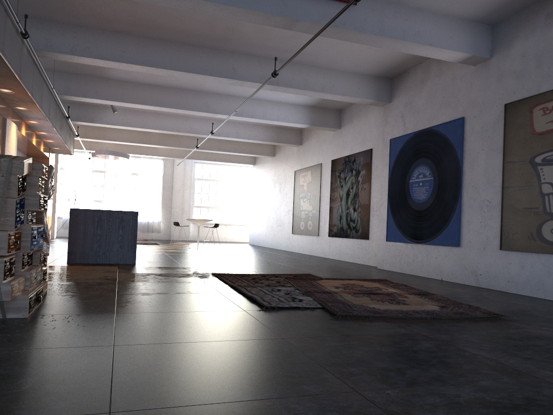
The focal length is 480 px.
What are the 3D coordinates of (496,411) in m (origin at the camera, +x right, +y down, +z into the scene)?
(0.88, 0.85, 2.10)

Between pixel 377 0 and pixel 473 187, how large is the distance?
314cm

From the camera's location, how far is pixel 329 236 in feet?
43.0

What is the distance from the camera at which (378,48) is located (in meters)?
8.36

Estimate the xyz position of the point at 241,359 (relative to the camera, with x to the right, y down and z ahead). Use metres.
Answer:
(-0.32, 0.82, 2.76)

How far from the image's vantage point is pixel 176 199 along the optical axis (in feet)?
73.1

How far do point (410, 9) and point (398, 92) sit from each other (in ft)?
9.78

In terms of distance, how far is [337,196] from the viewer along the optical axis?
12.7 metres

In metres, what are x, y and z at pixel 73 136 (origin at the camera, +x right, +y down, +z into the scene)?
(-6.69, -2.44, 14.32)

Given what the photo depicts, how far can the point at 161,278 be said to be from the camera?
662 cm

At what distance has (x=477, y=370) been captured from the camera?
274cm

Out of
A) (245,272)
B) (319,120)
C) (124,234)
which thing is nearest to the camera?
(245,272)

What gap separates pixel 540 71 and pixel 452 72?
1896mm

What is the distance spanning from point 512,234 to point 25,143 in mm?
10223

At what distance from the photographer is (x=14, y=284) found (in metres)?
3.54

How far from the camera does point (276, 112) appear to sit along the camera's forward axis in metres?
12.1

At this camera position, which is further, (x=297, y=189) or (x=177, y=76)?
(x=297, y=189)

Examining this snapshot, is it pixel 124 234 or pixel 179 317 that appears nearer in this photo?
pixel 179 317

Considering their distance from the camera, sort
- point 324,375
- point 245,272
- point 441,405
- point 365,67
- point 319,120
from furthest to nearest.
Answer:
point 319,120 → point 365,67 → point 245,272 → point 324,375 → point 441,405

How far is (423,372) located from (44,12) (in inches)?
307

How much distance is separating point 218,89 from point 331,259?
5.18 metres

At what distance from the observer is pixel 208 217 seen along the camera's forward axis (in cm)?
2320

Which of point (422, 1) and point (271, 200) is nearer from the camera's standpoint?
point (422, 1)
